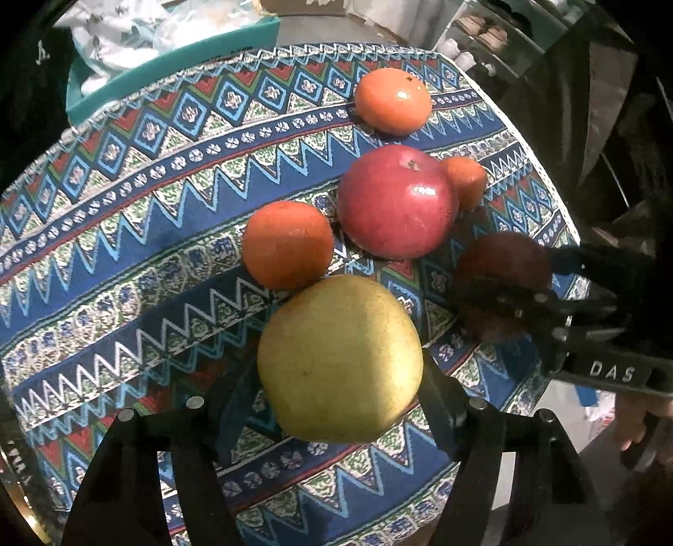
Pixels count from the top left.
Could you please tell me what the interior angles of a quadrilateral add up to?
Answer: The interior angles of a quadrilateral add up to 360 degrees.
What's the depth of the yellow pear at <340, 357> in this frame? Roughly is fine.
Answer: 3 inches
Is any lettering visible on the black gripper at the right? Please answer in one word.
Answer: Yes
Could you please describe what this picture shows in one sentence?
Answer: Several round fruits in yellow-green, red and orange sit on a blue patterned cloth, with black gripper jaws reaching in from the bottom and right.
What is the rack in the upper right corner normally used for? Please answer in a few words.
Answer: Storing shoes
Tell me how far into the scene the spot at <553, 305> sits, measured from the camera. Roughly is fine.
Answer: 3 inches
